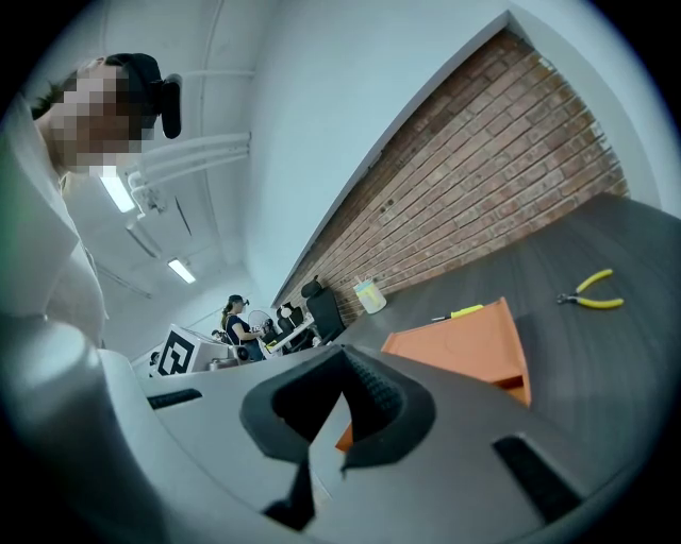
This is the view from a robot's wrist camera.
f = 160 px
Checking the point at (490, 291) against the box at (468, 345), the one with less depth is the box at (468, 345).
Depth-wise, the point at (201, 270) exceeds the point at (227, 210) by 1.030 m.
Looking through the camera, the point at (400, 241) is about 0.899 m away.
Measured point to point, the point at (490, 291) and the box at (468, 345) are 0.257 m apart.
